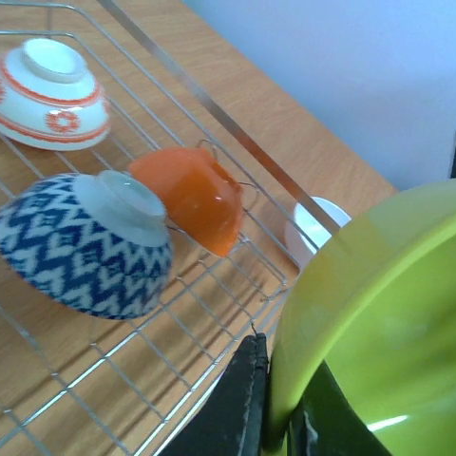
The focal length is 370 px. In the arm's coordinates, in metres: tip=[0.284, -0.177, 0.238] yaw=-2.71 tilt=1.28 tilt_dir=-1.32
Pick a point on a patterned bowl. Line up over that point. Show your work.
Patterned bowl: at (85, 237)
Where the gripper would land: (277, 356)
Offset right in the picture ~ -0.063 m
Offset up in the picture ~ 0.097 m
Picture right, in the arm's axes = (cos(yaw), sin(yaw)) = (cos(-2.71), sin(-2.71)) = (-0.908, -0.418)
Picture up, in the arm's axes = (-sin(yaw), cos(yaw)) = (0.418, -0.908)
Move = offset right * picture right + offset up * picture up = -0.063 * (-0.908, -0.418) + 0.097 * (0.418, -0.908) = (0.098, -0.062) m
Goal = tip + move = (0.284, -0.177) + (0.098, -0.062) = (0.382, -0.239) m
Length of the move = sqrt(0.098**2 + (-0.062)**2) = 0.116 m
Lined up already (within 0.02 m)? 0.116 >= 0.02, so no
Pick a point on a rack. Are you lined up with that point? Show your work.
Rack: at (70, 382)
Where the gripper would land: (277, 356)
Offset right in the picture ~ -0.038 m
Offset up in the picture ~ 0.061 m, ignoring height (the point only appears below the landing spot because of the viewpoint)
Picture right, in the arm's axes = (cos(yaw), sin(yaw)) = (cos(-2.71), sin(-2.71)) = (-0.908, -0.418)
Picture up, in the arm's axes = (-sin(yaw), cos(yaw)) = (0.418, -0.908)
Move = offset right * picture right + offset up * picture up = -0.038 * (-0.908, -0.418) + 0.061 * (0.418, -0.908) = (0.060, -0.040) m
Goal = tip + move = (0.284, -0.177) + (0.060, -0.040) = (0.344, -0.217) m
Length of the move = sqrt(0.060**2 + (-0.040)**2) = 0.072 m
Lined up (within 0.02 m)? 0.072 >= 0.02, so no
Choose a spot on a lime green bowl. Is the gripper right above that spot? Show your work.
Lime green bowl: at (440, 306)
Where the gripper would land: (277, 356)
Offset right in the picture ~ 0.057 m
Offset up in the picture ~ 0.028 m
Picture right, in the arm's axes = (cos(yaw), sin(yaw)) = (cos(-2.71), sin(-2.71)) = (-0.908, -0.418)
Picture up, in the arm's axes = (-sin(yaw), cos(yaw)) = (0.418, -0.908)
Move = offset right * picture right + offset up * picture up = 0.057 * (-0.908, -0.418) + 0.028 * (0.418, -0.908) = (-0.040, -0.049) m
Goal = tip + move = (0.284, -0.177) + (-0.040, -0.049) = (0.244, -0.226) m
Length of the move = sqrt((-0.040)**2 + (-0.049)**2) = 0.063 m
Lined up (within 0.02 m)? 0.063 >= 0.02, so no
